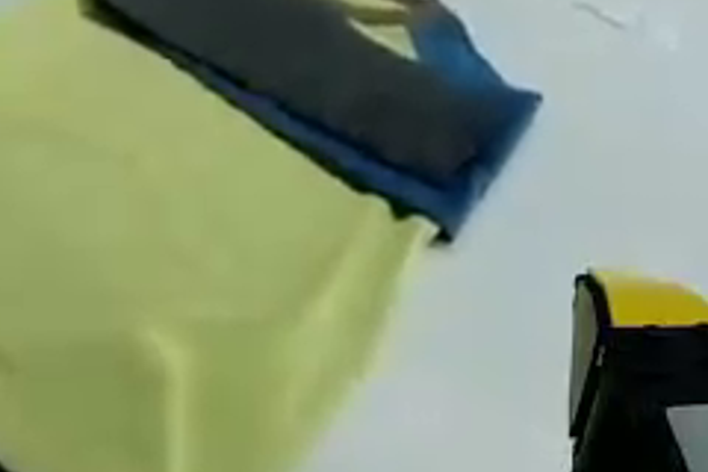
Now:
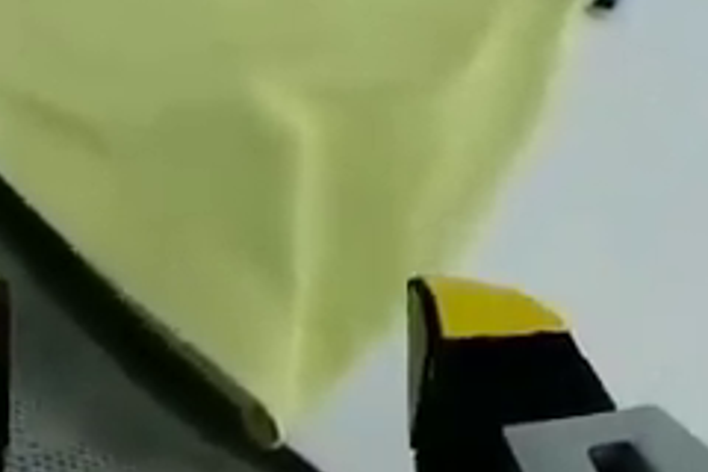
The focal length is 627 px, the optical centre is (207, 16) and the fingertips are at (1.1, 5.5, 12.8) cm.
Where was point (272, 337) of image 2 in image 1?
out of view
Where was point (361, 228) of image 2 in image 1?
[221, 439]
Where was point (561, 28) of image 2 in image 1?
[402, 266]
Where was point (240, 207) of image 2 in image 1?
[121, 422]
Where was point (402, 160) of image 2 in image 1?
[257, 384]
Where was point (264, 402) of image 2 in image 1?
out of view
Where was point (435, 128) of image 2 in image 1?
[285, 358]
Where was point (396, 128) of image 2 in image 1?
[252, 358]
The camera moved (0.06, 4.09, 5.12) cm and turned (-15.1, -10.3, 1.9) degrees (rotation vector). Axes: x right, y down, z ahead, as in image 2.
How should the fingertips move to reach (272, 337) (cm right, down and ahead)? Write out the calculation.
In image 1: out of view, so can't triangulate
Depth ≈ 17.5 cm
Right of the camera ≈ 2.0 cm
Down from the camera ≈ 9.9 cm
From the fingertips = (right, down, depth) - fingertips = (2.0, 9.9, 17.5) - (1.1, 5.5, 12.8) = (0.9, 4.4, 4.7) cm
Would closing now pinch that exact spot? no
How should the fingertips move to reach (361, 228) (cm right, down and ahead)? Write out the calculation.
In image 1: (221, 439)
Lens distortion: too large to triangulate
Depth ≈ 19.8 cm
Right of the camera ≈ 5.2 cm
Down from the camera ≈ 7.1 cm
From the fingertips = (right, down, depth) - fingertips = (5.2, 7.1, 19.8) - (1.1, 5.5, 12.8) = (4.1, 1.6, 7.0) cm
Would closing now pinch that exact spot? no
